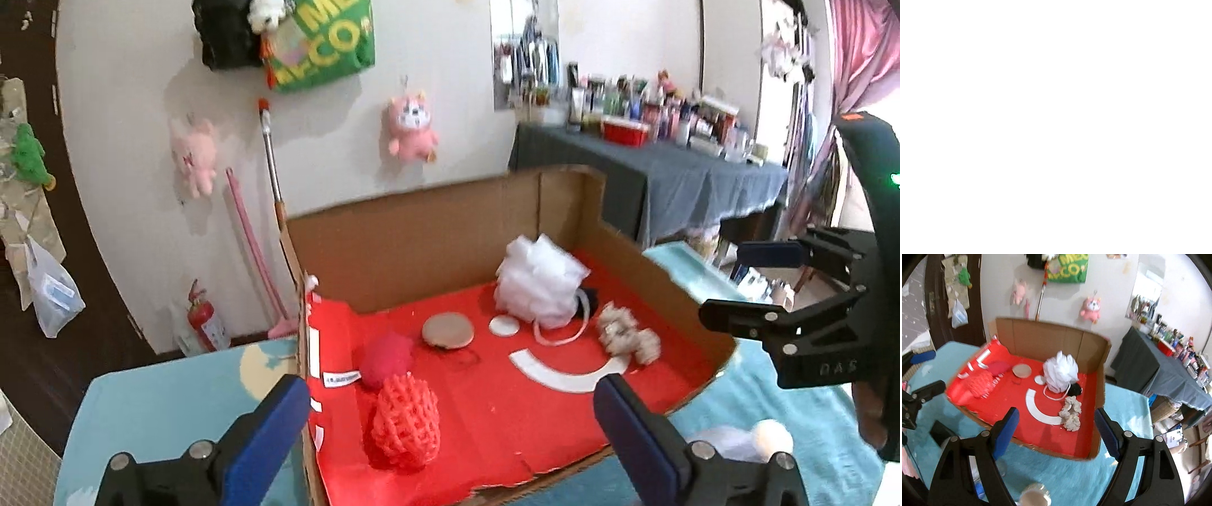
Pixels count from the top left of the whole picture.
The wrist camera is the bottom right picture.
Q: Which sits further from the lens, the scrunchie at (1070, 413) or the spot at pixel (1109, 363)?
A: The spot at pixel (1109, 363).
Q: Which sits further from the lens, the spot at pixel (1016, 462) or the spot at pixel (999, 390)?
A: The spot at pixel (999, 390).
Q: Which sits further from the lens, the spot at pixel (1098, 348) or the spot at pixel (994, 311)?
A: The spot at pixel (994, 311).
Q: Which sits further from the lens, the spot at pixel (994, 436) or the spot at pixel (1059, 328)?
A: The spot at pixel (1059, 328).
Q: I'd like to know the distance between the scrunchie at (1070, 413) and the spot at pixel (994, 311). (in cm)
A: 159.7 cm.
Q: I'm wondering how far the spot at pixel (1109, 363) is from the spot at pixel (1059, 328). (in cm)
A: 117.2 cm.
